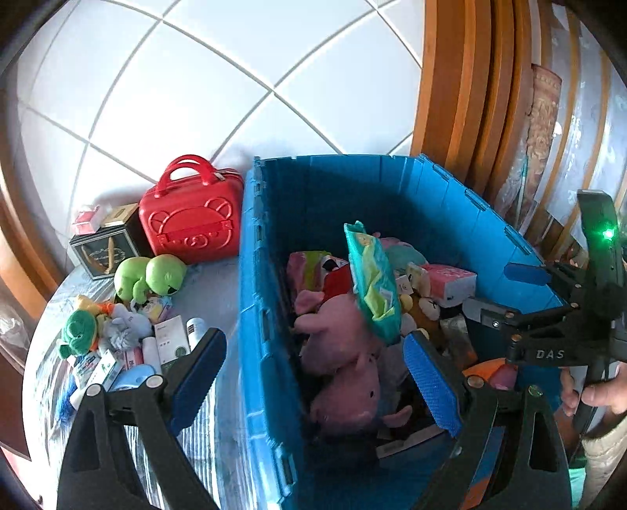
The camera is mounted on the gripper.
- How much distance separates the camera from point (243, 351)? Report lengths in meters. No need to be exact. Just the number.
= 0.17
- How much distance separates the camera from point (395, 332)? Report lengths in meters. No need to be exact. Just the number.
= 0.22
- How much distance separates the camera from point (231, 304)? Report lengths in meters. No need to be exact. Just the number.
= 0.54
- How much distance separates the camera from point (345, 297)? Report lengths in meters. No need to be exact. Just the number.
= 0.29
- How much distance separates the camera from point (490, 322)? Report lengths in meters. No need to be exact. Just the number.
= 0.13
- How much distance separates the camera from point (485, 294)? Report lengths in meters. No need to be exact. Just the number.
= 0.34
